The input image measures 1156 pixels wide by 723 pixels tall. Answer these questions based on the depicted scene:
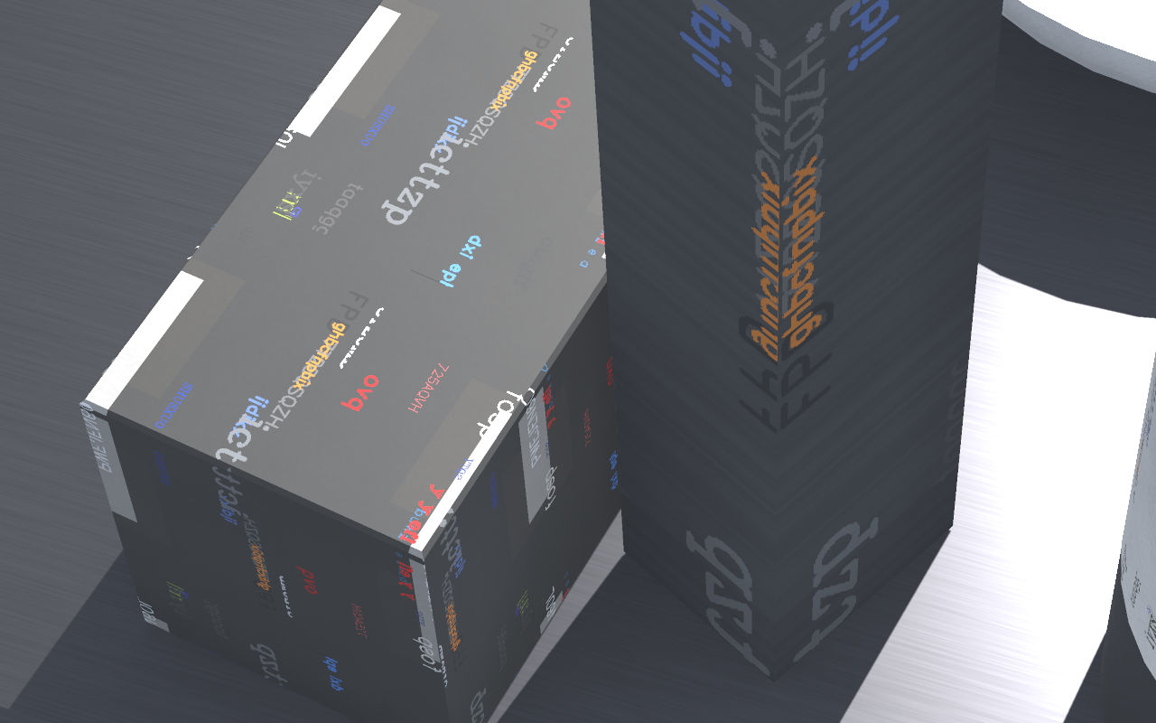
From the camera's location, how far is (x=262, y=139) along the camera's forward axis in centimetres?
64.9

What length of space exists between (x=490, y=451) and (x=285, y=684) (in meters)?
0.080

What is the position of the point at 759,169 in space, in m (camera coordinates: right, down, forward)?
(0.025, -0.027, 0.457)

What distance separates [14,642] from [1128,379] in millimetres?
210

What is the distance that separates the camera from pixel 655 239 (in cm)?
49.8

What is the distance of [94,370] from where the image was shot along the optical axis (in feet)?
2.028

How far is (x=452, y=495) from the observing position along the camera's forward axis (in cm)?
51.4

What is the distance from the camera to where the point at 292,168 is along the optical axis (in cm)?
55.3

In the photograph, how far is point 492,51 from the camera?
565 millimetres

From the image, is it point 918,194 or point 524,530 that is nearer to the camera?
point 918,194

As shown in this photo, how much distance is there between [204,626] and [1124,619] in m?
0.160

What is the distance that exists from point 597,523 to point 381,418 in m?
0.074

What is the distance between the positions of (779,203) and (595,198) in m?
0.091

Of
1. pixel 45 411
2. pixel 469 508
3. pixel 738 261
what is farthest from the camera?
pixel 45 411

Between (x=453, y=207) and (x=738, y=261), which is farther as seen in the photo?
(x=453, y=207)

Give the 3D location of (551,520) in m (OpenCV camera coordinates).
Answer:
(-0.005, 0.027, 0.560)

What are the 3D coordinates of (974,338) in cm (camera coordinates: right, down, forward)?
(7.5, -0.4, 61.3)

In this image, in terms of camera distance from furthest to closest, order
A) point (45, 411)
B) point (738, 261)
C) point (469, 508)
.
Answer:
point (45, 411)
point (469, 508)
point (738, 261)

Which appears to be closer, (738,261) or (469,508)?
(738,261)

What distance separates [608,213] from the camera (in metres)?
0.505

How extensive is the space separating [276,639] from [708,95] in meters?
0.153

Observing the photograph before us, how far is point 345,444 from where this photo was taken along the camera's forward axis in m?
0.520

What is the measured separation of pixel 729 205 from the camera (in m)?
0.471
